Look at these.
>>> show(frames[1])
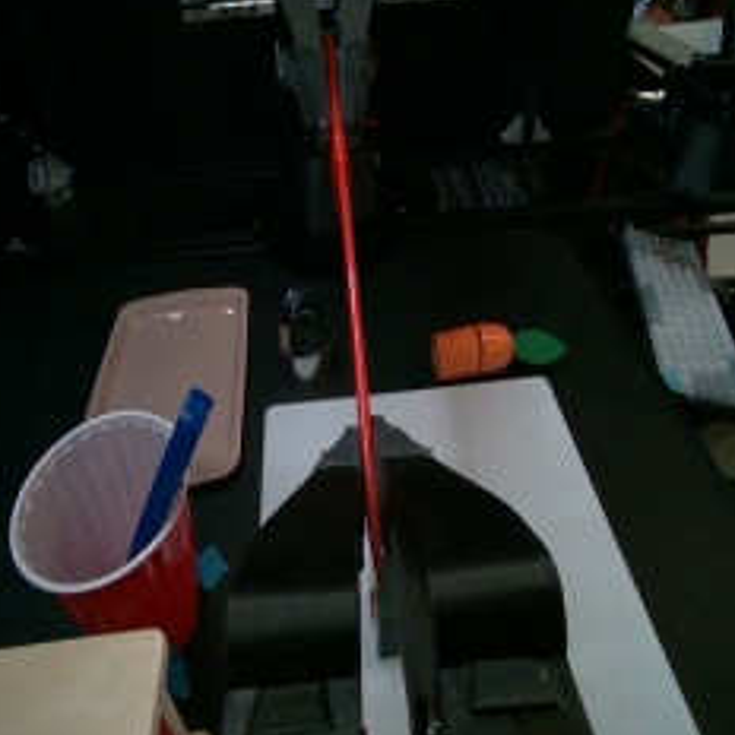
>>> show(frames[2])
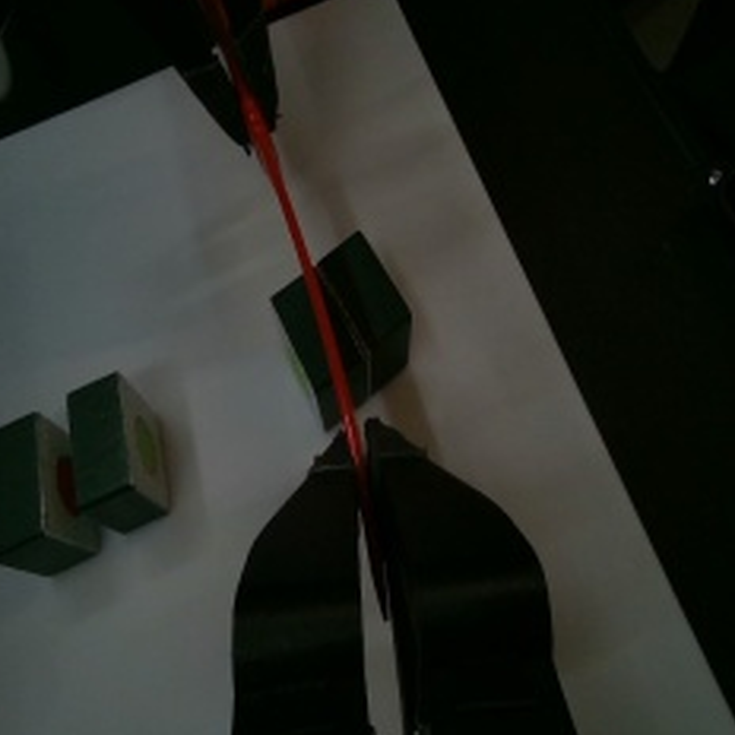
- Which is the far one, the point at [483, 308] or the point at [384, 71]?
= point at [384, 71]
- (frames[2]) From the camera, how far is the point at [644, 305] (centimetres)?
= 21.1
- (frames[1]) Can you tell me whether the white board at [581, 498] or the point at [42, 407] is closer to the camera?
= white board at [581, 498]
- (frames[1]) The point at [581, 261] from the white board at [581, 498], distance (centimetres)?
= 28.3
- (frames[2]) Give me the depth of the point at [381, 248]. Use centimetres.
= 22.8
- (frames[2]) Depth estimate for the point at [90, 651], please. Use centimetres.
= 18.2
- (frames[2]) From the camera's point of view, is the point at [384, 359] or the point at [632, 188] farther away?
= point at [632, 188]
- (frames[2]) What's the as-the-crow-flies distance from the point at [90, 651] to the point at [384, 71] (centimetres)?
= 24.4
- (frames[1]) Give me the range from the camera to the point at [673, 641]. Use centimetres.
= 31.1
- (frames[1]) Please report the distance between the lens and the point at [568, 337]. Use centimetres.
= 49.8
